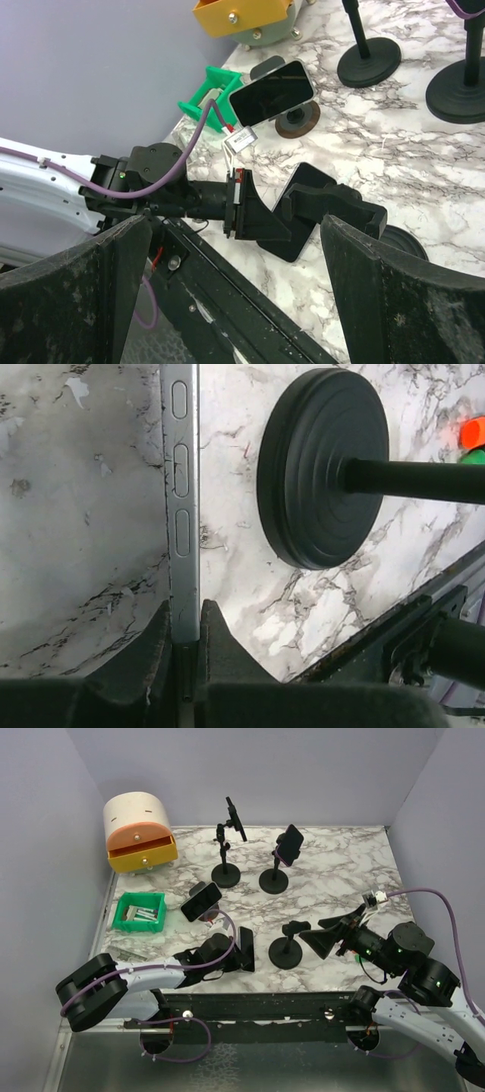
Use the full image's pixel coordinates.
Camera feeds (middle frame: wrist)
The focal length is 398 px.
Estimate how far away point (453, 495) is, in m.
0.180
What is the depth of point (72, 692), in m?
0.037
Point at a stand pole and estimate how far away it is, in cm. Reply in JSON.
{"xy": [439, 480], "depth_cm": 18.2}
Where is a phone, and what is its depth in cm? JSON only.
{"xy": [181, 464], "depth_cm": 8.7}
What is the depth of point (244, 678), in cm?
7.7
